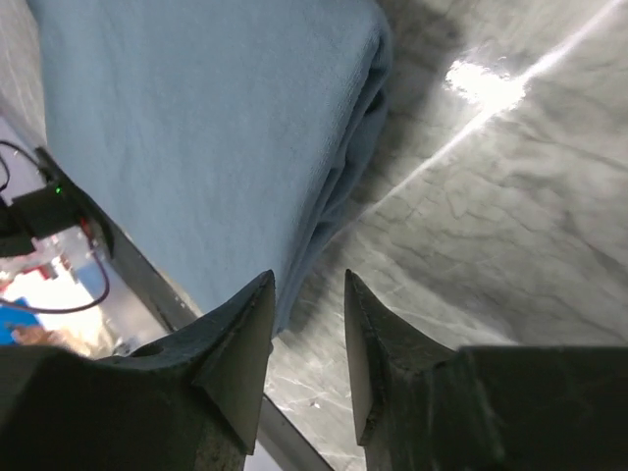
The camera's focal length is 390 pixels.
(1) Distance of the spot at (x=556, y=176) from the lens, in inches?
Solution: 4.0 inches
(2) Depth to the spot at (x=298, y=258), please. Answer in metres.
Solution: 0.165 metres
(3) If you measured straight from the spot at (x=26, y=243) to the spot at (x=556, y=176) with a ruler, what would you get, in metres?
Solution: 0.572 metres
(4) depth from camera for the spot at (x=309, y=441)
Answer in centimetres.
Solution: 32.7 centimetres
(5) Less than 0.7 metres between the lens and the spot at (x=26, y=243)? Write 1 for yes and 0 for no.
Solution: 1
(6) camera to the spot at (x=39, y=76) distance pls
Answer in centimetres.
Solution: 39.7 centimetres
